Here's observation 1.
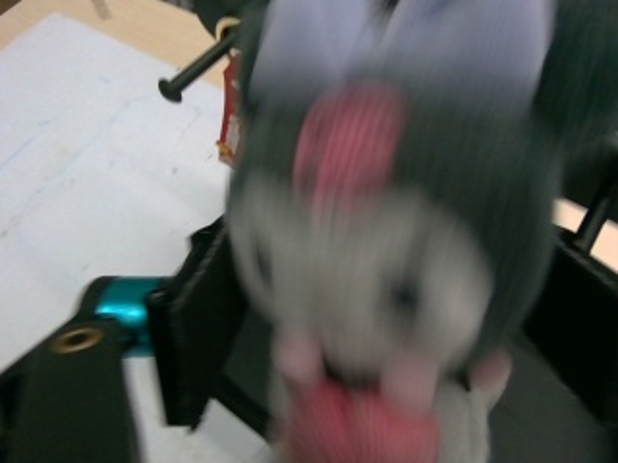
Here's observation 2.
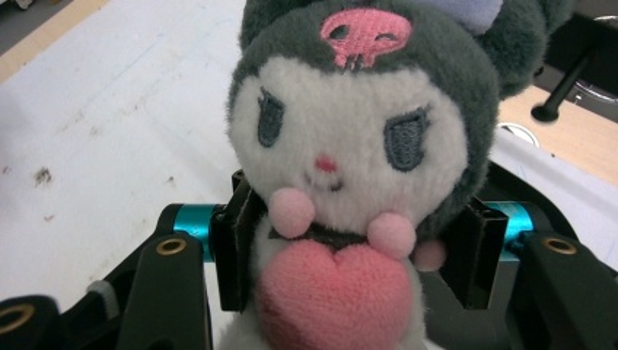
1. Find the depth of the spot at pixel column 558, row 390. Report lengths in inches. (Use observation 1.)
Around 9.6 inches.
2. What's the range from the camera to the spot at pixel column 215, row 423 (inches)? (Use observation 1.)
Around 10.5 inches.
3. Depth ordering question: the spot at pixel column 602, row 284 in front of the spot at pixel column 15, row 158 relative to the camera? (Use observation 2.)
Yes.
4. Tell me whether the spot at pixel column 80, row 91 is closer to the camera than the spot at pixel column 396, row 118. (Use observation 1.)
No.
